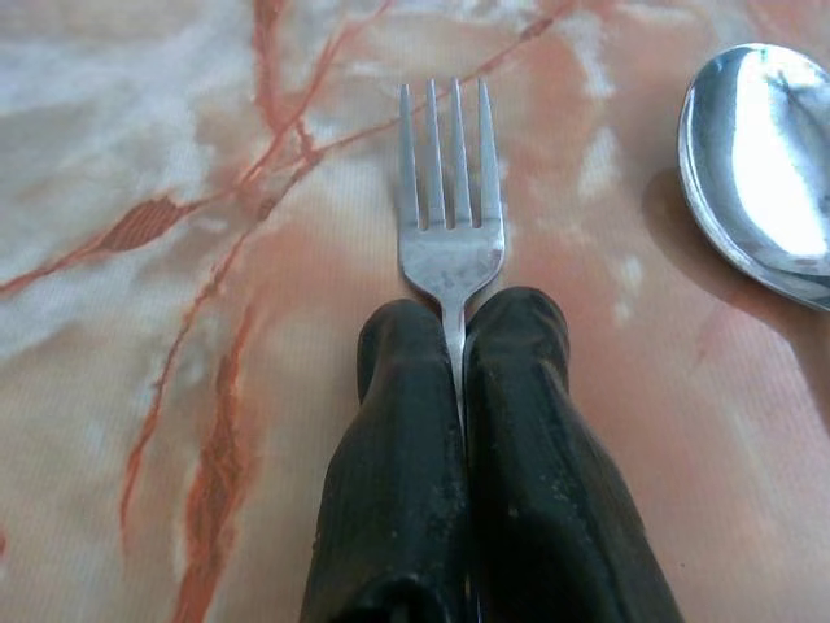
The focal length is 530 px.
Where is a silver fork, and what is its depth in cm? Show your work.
Position in the image: (448, 262)
Edges: (400, 258), (502, 258)
Span in the image = 502 - 400 = 102 px
Real span ≈ 2.3 cm
Distance from the camera = focal length × real span / span in the image = 530 × 2.3 / 102 = 12.0 cm
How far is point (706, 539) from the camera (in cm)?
8.6
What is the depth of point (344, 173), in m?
0.136
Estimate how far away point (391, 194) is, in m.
0.130
